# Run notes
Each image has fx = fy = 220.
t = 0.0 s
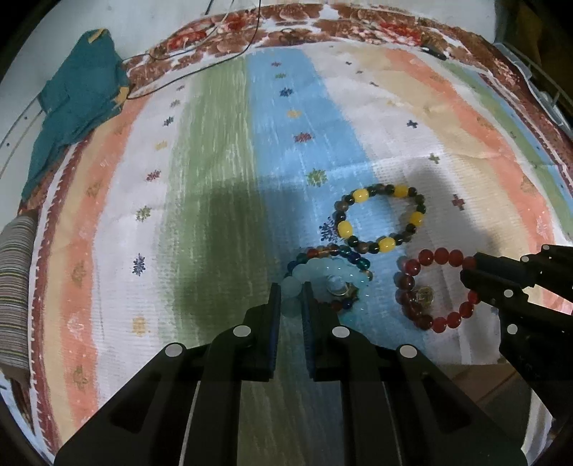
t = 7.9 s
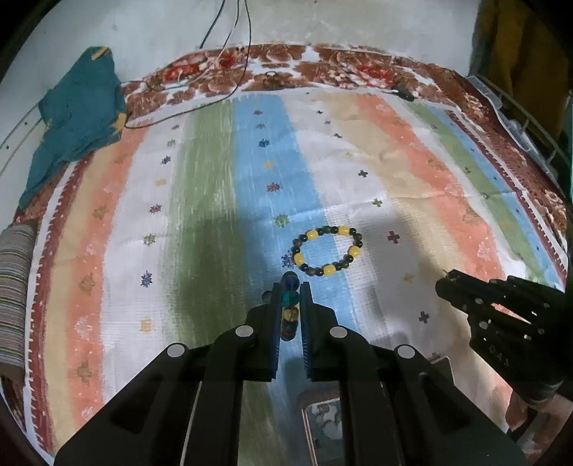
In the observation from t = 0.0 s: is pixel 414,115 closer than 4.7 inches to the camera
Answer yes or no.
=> no
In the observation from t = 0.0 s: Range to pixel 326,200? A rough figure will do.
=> 8 inches
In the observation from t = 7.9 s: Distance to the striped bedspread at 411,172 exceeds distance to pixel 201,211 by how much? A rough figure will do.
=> 2 inches
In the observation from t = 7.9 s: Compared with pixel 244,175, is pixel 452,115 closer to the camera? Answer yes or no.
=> no
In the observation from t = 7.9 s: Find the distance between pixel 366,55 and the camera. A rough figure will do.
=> 24 inches
